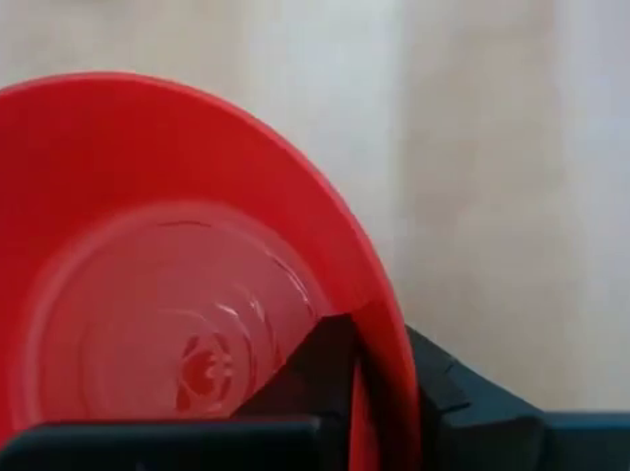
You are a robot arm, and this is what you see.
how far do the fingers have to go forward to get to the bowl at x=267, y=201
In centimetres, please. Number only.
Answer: 0.8
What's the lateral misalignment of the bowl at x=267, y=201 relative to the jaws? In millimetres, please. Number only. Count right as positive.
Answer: -21
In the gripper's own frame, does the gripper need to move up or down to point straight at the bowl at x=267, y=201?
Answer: up
